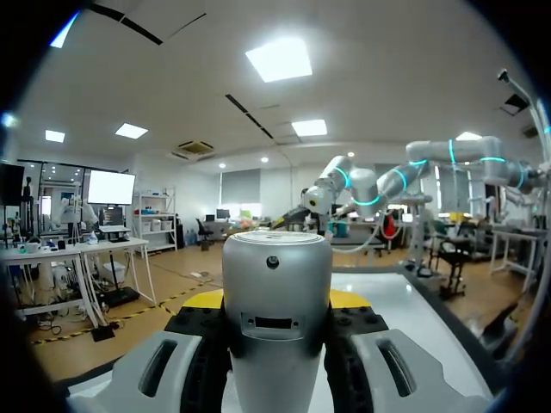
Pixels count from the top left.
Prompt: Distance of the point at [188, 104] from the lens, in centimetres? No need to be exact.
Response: 213 centimetres.

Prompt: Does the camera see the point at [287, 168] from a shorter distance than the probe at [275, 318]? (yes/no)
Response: No.

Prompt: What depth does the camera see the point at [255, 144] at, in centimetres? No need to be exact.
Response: 404 centimetres.

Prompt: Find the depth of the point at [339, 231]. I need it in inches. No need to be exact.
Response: 78 inches.

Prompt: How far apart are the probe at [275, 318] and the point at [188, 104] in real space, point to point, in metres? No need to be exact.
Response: 2.98 metres.

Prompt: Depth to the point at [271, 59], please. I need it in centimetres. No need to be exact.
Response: 139 centimetres.

